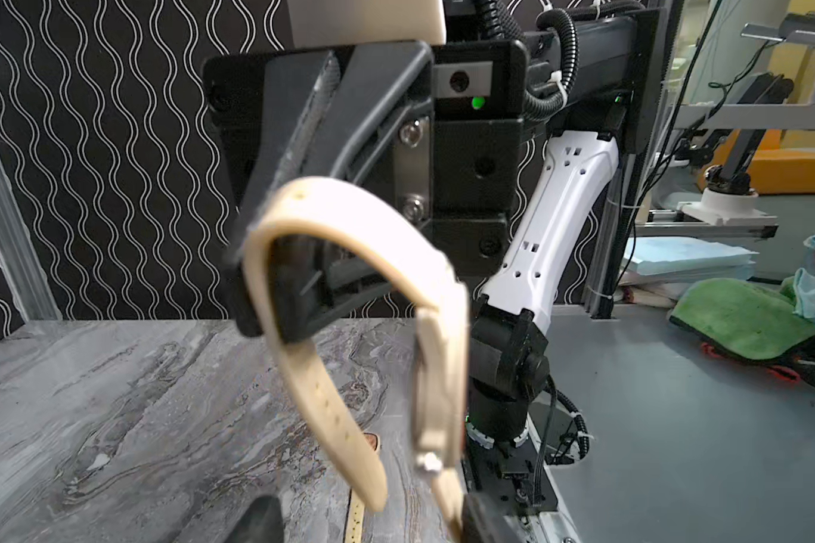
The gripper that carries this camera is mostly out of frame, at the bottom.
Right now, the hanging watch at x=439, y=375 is 5.5 centimeters from the gripper tips.
